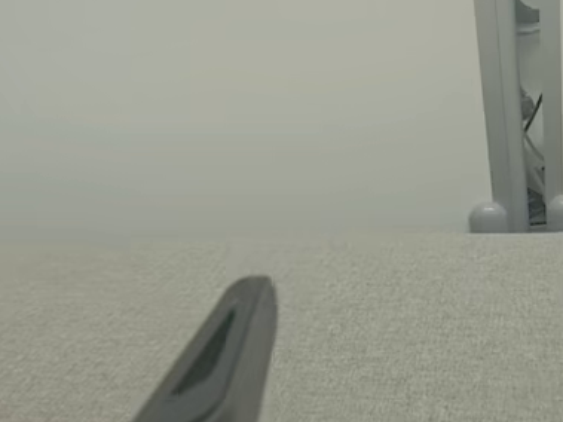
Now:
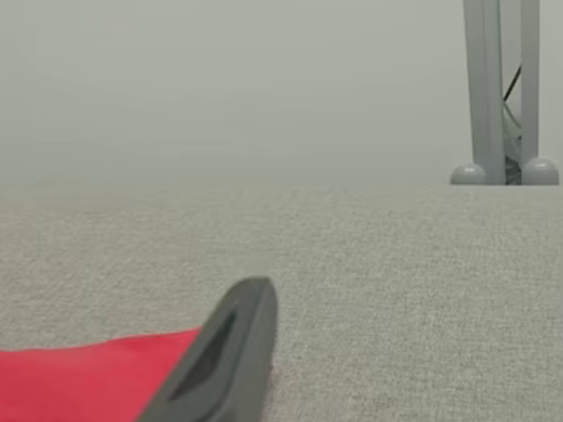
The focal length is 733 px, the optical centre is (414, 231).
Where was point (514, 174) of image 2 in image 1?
[538, 210]
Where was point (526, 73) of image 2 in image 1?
[548, 102]
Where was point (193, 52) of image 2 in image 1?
[187, 91]
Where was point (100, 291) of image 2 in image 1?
[51, 378]
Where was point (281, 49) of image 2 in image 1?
[280, 85]
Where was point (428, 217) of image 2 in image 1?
[438, 277]
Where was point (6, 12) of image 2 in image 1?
out of view
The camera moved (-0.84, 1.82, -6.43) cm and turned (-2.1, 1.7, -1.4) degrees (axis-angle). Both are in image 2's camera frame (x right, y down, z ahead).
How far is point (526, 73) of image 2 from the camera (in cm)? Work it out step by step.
Match in image 1: (548, 102)
Lens distortion: small
Without the rotation = (548, 102) rotated by (2.1, -1.7, 1.4) degrees = (530, 78)
Shift in y = 78 − 73 = 5 px, too small to triangulate
Depth ≈ 74.5 cm
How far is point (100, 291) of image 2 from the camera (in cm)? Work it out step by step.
Match in image 1: (51, 378)
Lens distortion: small
Without the rotation = (51, 378) rotated by (2.1, -1.7, 1.4) degrees = (23, 343)
Shift in x = 23 − 100 = -77 px
Pixels from centre = 23 − 414 = -391 px
Depth = (focal length × move right − pixels from centre × move ahead) ÷ shift = (733 × (-0.84) − (-391) × (-6.43)) ÷ (-77) = (-615.72 − 2514.13) ÷ (-77) = -3129.85 ÷ (-77) = 40.6 cm
